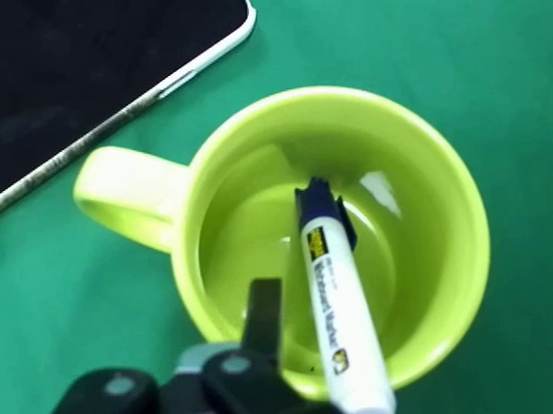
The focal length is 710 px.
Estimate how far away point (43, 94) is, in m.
0.28
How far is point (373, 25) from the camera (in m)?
0.30
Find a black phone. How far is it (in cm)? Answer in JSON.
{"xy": [56, 58], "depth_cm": 27.8}
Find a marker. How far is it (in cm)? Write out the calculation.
Pixel: (348, 316)
Edge pixels: (313, 319), (368, 306)
Size in pixels = sqrt((368 - 313)**2 + (319 - 306)**2) = 57 px
Real size ~ 1.5 cm
Depth = focal length * real size / size in pixels = 710 * 1.5 / 57 = 18.7 cm
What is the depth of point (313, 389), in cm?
17.6
